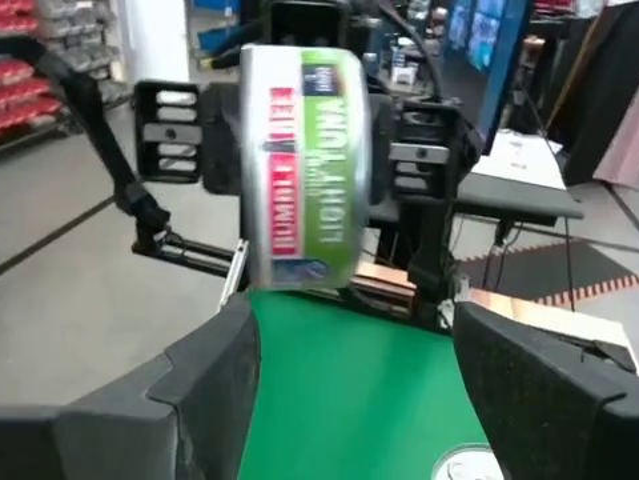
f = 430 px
### What's the camera's distance to pixel (x=285, y=379), in meters?
0.71

### Estimate how far from the lens pixel (x=629, y=307) is. (in meters)
2.31

### distance pixel (x=581, y=296) and pixel (x=285, y=379)
(in meters)
2.23

### How far does pixel (x=581, y=296) lie from the point of view of this shot, in meters?
2.35

### Does pixel (x=601, y=39) lie farther from the camera than pixel (x=498, y=259)?
Yes.

